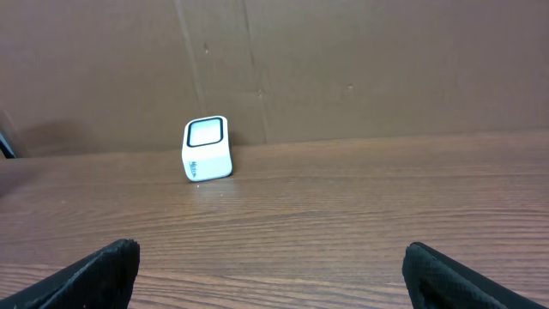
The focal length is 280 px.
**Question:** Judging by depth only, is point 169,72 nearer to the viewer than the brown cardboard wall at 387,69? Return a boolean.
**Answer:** false

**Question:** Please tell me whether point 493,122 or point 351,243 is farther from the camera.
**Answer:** point 493,122

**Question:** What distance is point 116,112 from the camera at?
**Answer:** 0.699 m

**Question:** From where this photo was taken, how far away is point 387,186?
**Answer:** 0.432 m

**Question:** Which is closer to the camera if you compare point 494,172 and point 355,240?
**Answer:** point 355,240

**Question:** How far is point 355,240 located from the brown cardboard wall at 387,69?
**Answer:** 0.354 m

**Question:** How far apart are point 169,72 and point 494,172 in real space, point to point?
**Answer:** 0.643 m

